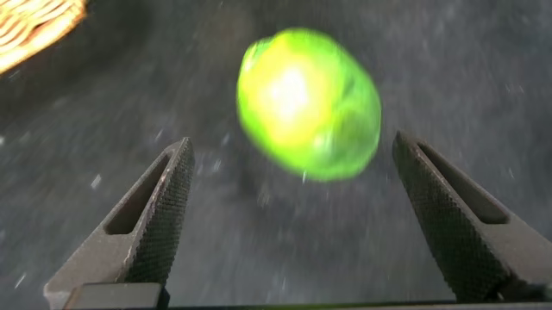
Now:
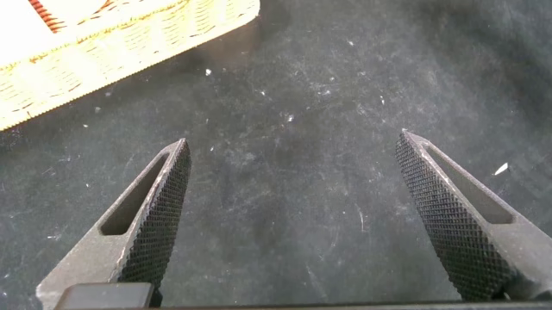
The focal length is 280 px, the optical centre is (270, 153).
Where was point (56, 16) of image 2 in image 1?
out of view
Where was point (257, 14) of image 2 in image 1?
[82, 12]
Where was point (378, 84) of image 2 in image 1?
hidden
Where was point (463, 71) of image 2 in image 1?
[456, 111]
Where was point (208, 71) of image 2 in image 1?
out of view
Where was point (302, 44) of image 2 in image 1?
[174, 76]
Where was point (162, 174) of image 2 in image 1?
on the gripper
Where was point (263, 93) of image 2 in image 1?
[102, 178]
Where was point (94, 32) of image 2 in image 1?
out of view
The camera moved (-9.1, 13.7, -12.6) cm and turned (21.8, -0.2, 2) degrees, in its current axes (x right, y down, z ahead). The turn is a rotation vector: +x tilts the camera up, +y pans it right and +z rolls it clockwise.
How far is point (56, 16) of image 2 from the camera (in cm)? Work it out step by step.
Same point in image 1: out of view, so can't triangulate
Estimated depth ≈ 24.3 cm
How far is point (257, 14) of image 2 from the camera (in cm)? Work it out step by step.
Same point in image 1: (82, 12)
Lens distortion: small
Corrected for the turn = (82, 12) rotated by (-21.8, 0.2, -2) degrees = (100, 135)
Shift in x = 100 - 257 = -157 px
Pixels from centre = 100 - 270 = -170 px
Depth = (focal length × move right - pixels from centre × move ahead) / shift = (280 × (-9.1) - (-170) × (-12.6)) / (-157) = (-2548 - 2142) / (-157) = -4690 / (-157) = 29.9 cm
